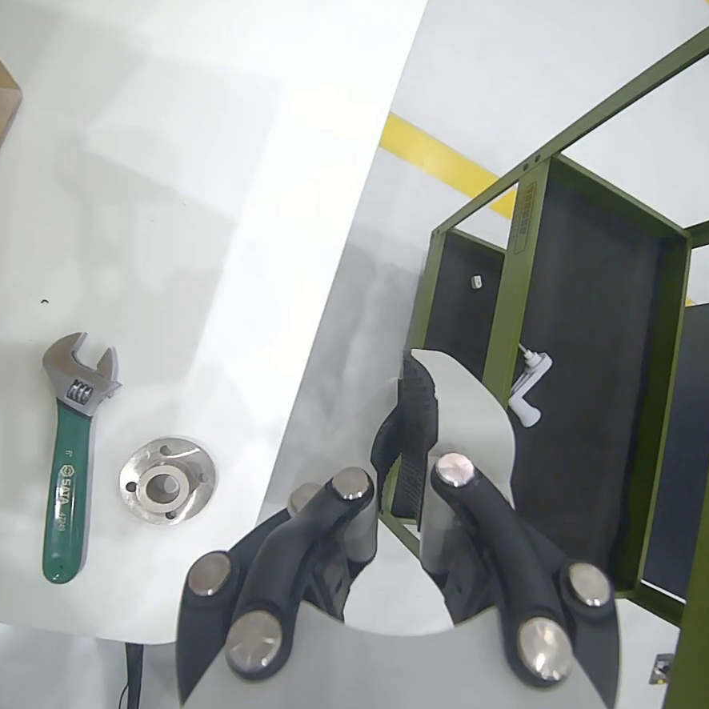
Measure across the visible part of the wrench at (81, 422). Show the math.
Physical size ≈ 14.9 cm
Endpoints: (81, 332), (81, 564)
Size in pixels = 564 − 332 = 232 px
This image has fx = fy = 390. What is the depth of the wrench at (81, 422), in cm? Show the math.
Distance = focal length × physical size ÷ size in pixels = 390 × 14.9 ÷ 232 = 25.0 cm
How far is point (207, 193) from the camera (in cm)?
26.1
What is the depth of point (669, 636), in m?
1.369
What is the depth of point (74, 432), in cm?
23.2
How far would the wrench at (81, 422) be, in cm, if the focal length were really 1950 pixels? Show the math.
Distance = focal length × physical size ÷ size in pixels = 1950 × 14.9 ÷ 232 = 125.2 cm
